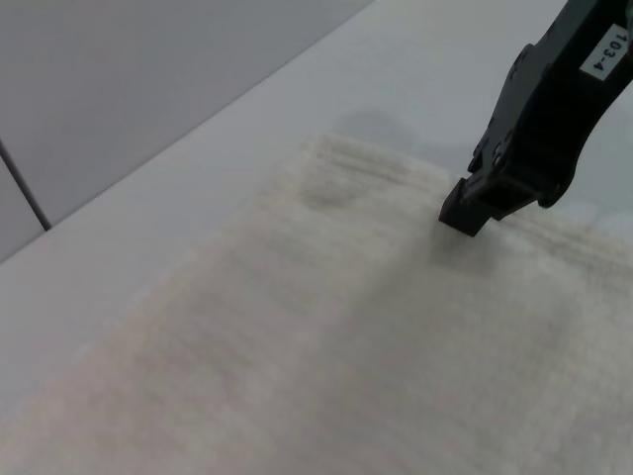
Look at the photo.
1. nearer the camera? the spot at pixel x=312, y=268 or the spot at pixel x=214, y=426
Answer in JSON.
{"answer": "spot at pixel x=214, y=426"}
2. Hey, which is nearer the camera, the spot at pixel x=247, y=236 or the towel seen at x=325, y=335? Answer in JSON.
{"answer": "towel seen at x=325, y=335"}
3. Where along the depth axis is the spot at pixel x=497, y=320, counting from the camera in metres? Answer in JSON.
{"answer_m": 0.251}
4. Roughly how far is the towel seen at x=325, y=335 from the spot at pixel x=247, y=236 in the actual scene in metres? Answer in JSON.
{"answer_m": 0.078}
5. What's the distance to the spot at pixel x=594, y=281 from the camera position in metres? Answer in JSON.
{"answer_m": 0.258}
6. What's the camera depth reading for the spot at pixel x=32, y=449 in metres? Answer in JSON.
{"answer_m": 0.239}
